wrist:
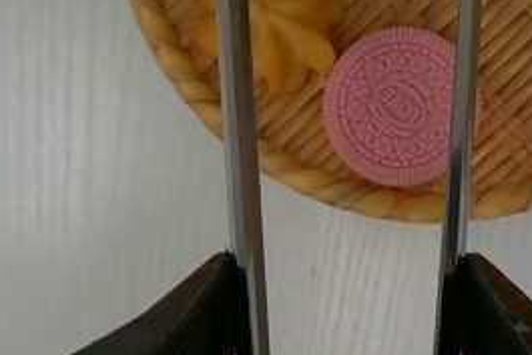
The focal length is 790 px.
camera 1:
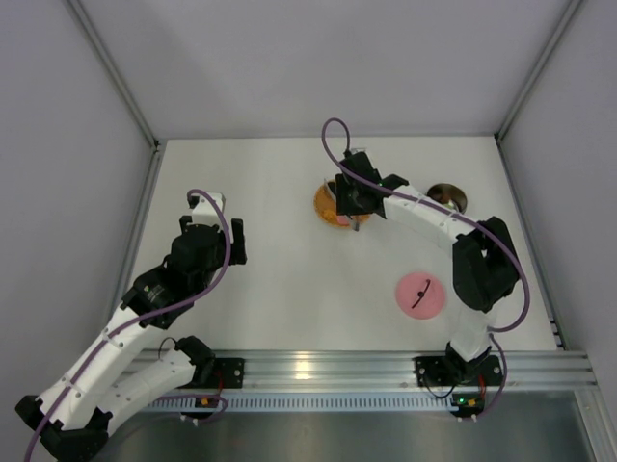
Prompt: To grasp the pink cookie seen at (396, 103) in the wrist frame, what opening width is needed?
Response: ~0.035 m

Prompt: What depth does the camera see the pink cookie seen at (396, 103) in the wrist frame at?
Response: ~0.218 m

